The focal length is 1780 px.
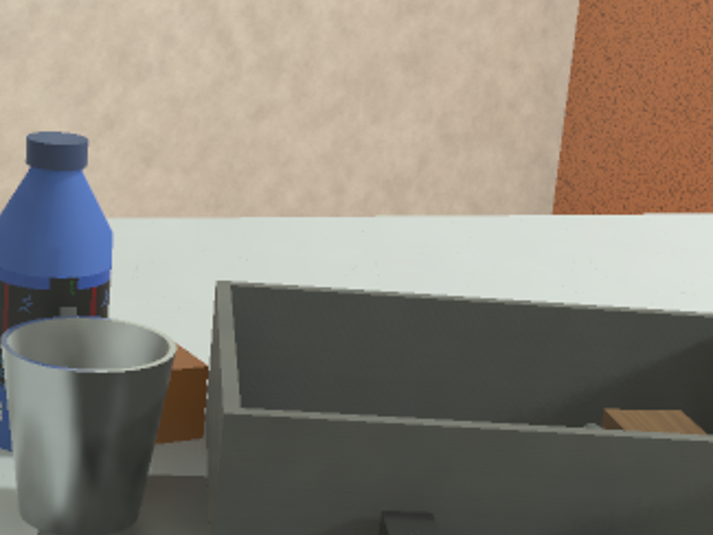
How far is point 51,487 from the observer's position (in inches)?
31.11

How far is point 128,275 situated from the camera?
1.206 metres

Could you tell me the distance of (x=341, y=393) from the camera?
0.962 meters

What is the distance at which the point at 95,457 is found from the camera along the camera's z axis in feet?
2.571

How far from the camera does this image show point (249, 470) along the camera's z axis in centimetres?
76.3

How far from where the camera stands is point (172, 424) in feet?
3.009

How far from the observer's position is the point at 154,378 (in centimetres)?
78.6

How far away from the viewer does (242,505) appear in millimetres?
767

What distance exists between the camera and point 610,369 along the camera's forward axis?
972 millimetres
